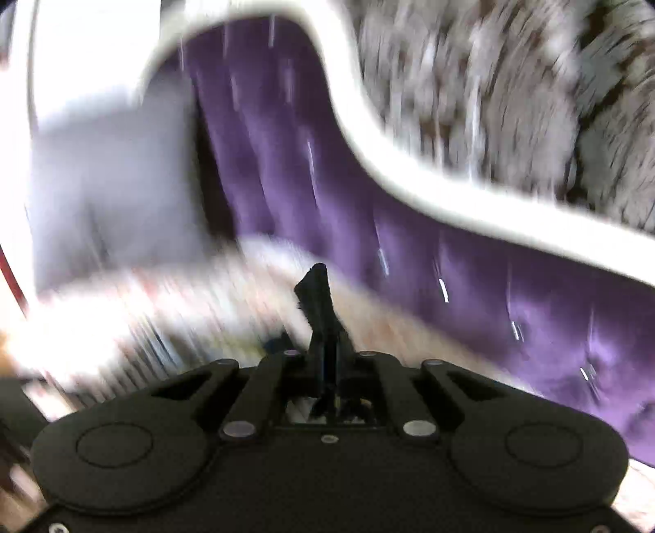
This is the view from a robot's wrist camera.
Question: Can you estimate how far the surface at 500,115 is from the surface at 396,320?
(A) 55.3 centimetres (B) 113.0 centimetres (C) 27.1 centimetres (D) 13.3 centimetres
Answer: (C)

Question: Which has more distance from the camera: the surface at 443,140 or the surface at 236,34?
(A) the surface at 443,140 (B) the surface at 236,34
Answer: (B)

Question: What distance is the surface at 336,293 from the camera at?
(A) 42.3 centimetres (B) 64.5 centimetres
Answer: (A)

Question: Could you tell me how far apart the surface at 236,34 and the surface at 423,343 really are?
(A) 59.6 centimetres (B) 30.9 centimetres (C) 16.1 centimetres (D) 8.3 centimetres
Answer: (A)

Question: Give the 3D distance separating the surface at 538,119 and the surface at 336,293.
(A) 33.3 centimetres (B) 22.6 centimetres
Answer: (A)

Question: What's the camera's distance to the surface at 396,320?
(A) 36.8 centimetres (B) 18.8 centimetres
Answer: (A)

